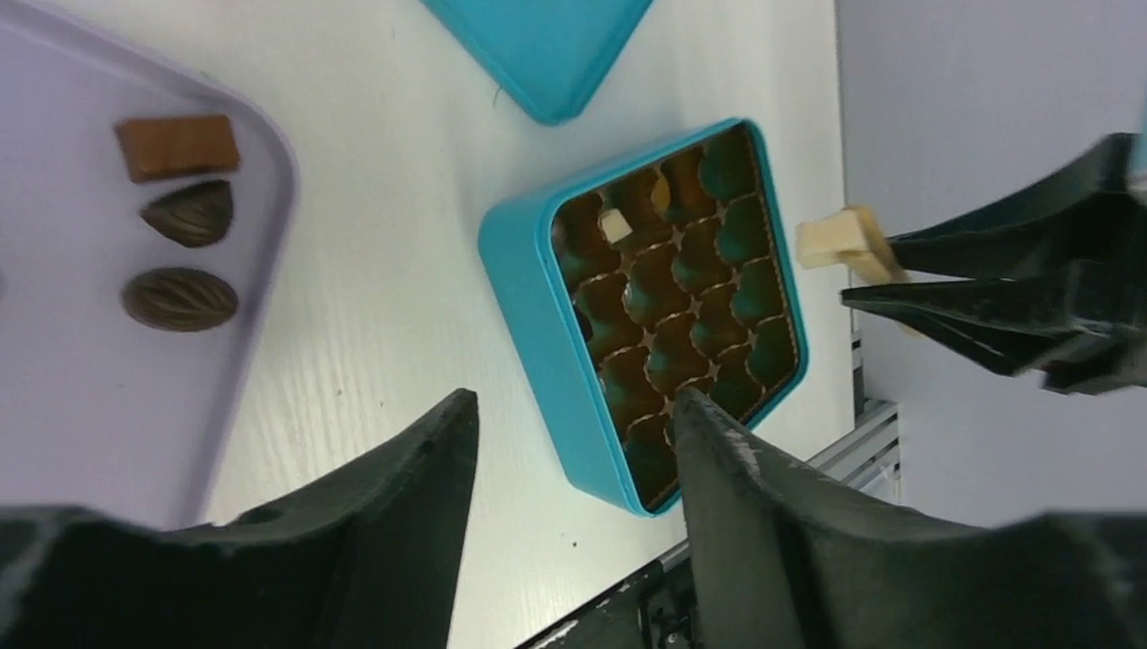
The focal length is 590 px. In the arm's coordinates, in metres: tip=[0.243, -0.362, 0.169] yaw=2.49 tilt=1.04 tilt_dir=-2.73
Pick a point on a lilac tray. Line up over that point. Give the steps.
Lilac tray: pixel (116, 391)
Where the gripper would land: (360, 362)
Gap right in the image: about -0.089 m
Gap up in the image: about -0.005 m
Image right, in the arm's axes = (cos(yaw), sin(yaw)) = (cos(2.49), sin(2.49)) = (-0.795, 0.606)
Image up, in the arm's axes = (-sin(yaw), cos(yaw)) = (-0.606, -0.795)
Move = gap right * image right + gap up * image up = -0.089 * (-0.795, 0.606) + (-0.005) * (-0.606, -0.795) = (0.074, -0.050) m
Goal = tip + move = (0.243, -0.362) + (0.074, -0.050) = (0.317, -0.412) m
Length of the move = sqrt(0.074^2 + (-0.050)^2) = 0.089 m
Already lined up (within 0.02 m)? 0.089 >= 0.02, so no
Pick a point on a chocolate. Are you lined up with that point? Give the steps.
Chocolate: pixel (173, 148)
Where the gripper would land: (360, 362)
Gap right in the image: about -0.072 m
Gap up in the image: about 0.082 m
Image right, in the arm's axes = (cos(yaw), sin(yaw)) = (cos(2.49), sin(2.49)) = (-0.795, 0.606)
Image up, in the arm's axes = (-sin(yaw), cos(yaw)) = (-0.606, -0.795)
Move = gap right * image right + gap up * image up = -0.072 * (-0.795, 0.606) + 0.082 * (-0.606, -0.795) = (0.008, -0.109) m
Goal = tip + move = (0.243, -0.362) + (0.008, -0.109) = (0.251, -0.471) m
Length of the move = sqrt(0.008^2 + (-0.109)^2) = 0.109 m
Lined up (within 0.02 m)? 0.109 >= 0.02, so no
